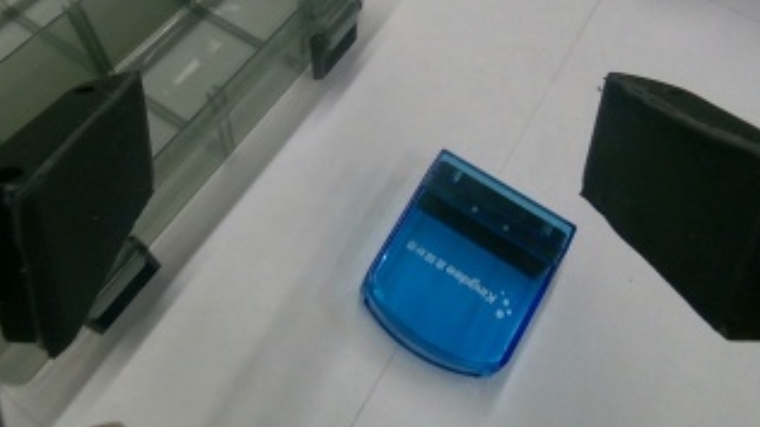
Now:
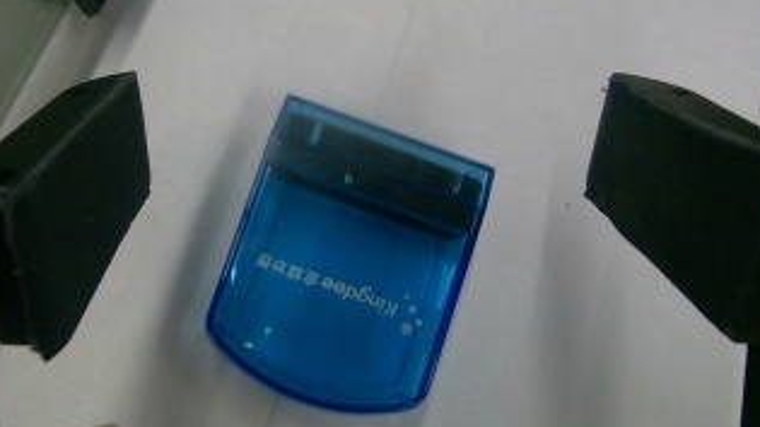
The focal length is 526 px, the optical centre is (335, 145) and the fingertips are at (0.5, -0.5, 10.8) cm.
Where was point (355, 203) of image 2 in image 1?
[477, 226]
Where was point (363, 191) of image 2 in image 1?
[483, 219]
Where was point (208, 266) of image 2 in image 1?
[361, 254]
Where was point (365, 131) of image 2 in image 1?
[490, 182]
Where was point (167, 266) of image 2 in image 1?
[334, 247]
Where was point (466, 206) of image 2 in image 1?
[553, 245]
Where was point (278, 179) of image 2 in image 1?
[428, 199]
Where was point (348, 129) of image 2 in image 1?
[479, 179]
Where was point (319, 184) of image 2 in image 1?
[455, 208]
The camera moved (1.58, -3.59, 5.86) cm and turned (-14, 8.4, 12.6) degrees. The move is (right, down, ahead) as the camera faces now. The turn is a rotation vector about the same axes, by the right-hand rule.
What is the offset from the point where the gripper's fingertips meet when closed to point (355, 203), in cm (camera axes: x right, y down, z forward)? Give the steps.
In image 1: (477, 226)
Lens distortion: small
Corrected for the turn = (477, 226) rotated by (14, -8.4, -12.6) degrees = (397, 73)
Shift in y = 73 − 203 = -130 px
Pixels from centre = 73 − 145 = -72 px
Depth = (focal length × move down − pixels from centre × move ahead) / shift = (526 × (-3.59) − (-72) × 5.86) / (-130) = (-1888.34 − (-421.92)) / (-130) = -1466.42 / (-130) = 11.3 cm
Right of the camera = (x − centre x) × depth / focal length = (355 − 335) × 11.3 / 526 = 0.4 cm
Down from the camera = (y − centre y) × depth / focal length = (203 − 145) × 11.3 / 526 = 1.2 cm
Offset = (right, down, depth) − fingertips = (0.4, 1.2, 11.3) − (0.5, -0.5, 10.8) = (-0.1, 1.7, 0.5) cm
Between the fingers? no
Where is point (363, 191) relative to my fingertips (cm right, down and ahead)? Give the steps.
In image 1: (483, 219)
Lens distortion: small
Corrected for the turn = (483, 219) rotated by (14, -8.4, -12.6) degrees = (401, 65)
Shift in y = 65 − 191 = -126 px
Pixels from centre = 65 − 145 = -80 px
Depth = (focal length × move down − pixels from centre × move ahead) / shift = (526 × (-3.59) − (-80) × 5.86) / (-126) = (-1888.34 − (-468.8)) / (-126) = -1419.54 / (-126) = 11.3 cm
Right of the camera = (x − centre x) × depth / focal length = (363 − 335) × 11.3 / 526 = 0.6 cm
Down from the camera = (y − centre y) × depth / focal length = (191 − 145) × 11.3 / 526 = 1.0 cm
Offset = (right, down, depth) − fingertips = (0.6, 1.0, 11.3) − (0.5, -0.5, 10.8) = (0.1, 1.5, 0.5) cm
Between the fingers? maybe
